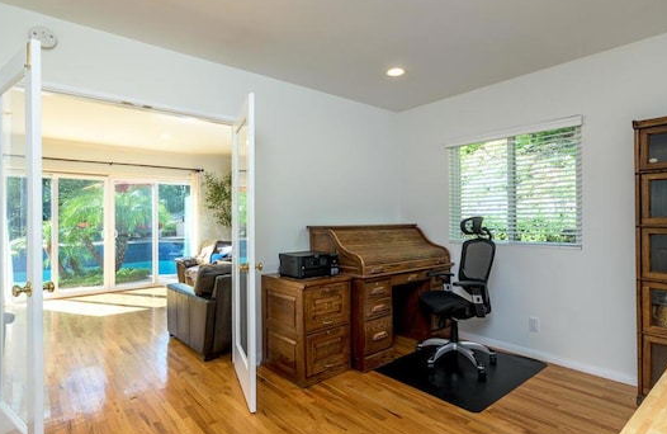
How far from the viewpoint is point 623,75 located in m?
2.80

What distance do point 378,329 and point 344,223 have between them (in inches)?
46.8

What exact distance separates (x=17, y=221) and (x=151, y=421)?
4.65 ft

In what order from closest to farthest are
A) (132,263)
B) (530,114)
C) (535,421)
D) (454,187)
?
1. (535,421)
2. (530,114)
3. (454,187)
4. (132,263)

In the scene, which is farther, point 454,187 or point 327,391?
point 454,187

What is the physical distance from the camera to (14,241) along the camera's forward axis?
1.87m

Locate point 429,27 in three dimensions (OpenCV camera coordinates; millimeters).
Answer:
(632, -1256, 2435)

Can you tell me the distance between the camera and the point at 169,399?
8.43 feet

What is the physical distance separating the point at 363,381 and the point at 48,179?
19.6ft

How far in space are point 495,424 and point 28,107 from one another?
295 cm

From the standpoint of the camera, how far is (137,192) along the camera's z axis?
6.74m

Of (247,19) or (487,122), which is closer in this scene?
(247,19)

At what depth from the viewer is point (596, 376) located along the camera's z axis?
2.91 meters

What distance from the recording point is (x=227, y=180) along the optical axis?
23.5 ft

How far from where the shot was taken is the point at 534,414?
2360mm

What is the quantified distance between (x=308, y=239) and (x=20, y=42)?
8.21 feet

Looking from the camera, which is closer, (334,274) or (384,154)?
(334,274)

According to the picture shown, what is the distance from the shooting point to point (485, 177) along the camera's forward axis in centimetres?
367

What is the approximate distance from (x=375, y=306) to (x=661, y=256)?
1962 mm

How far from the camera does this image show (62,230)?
19.7 feet

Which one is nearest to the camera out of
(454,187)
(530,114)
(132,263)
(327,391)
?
(327,391)

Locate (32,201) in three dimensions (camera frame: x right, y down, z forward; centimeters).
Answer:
(-129, -7, 155)

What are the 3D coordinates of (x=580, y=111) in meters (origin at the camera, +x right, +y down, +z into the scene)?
(2.00, -0.86, 3.01)
